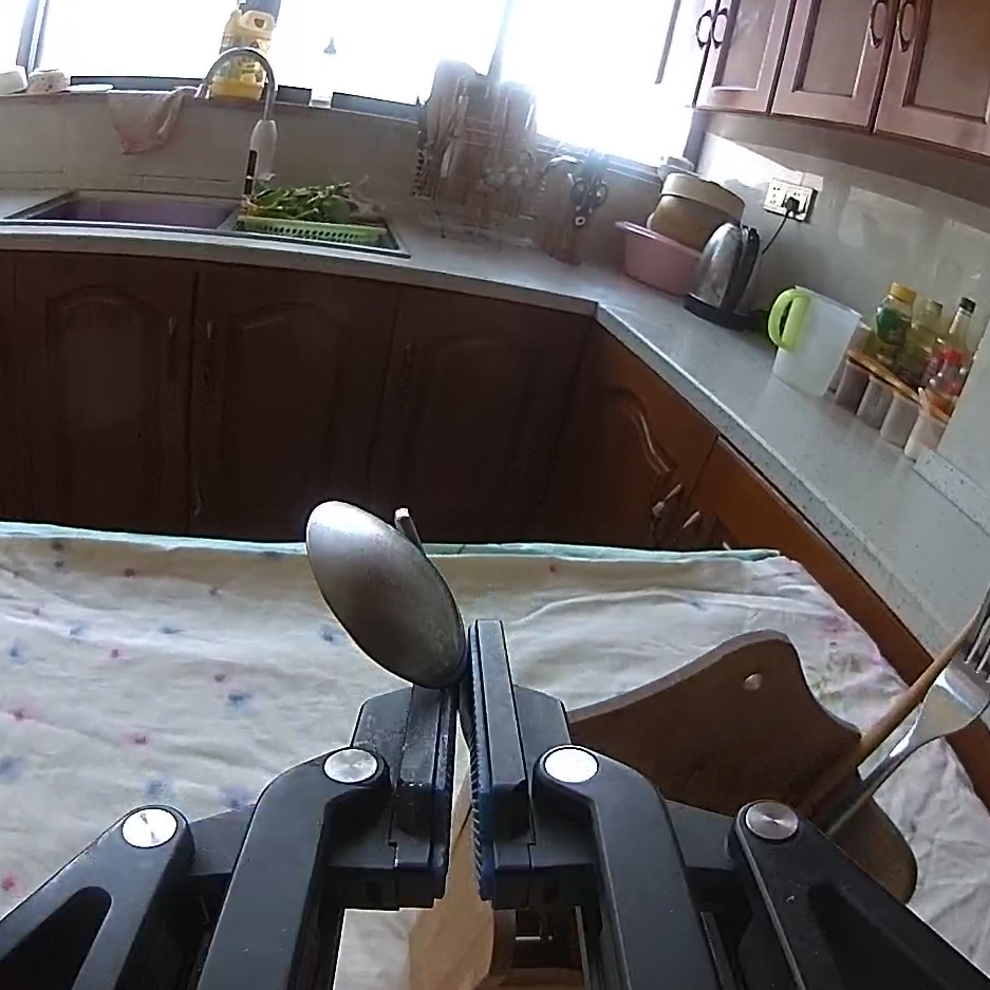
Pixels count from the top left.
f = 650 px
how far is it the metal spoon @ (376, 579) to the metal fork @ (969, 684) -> Roughly 20.4 centimeters in a straight line.
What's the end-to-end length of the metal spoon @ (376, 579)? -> 3.4 centimeters, roughly.
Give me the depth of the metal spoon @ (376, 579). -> 9.5 centimeters or so.
